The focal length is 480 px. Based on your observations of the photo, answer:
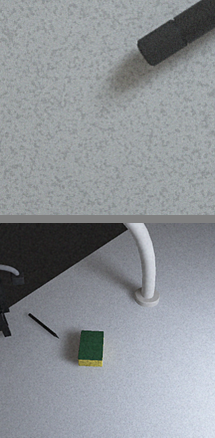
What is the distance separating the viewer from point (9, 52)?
7.01 inches

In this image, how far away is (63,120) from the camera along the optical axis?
17.5 cm

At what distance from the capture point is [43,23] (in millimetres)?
174

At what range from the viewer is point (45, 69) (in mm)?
175

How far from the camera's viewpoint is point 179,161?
0.166 meters
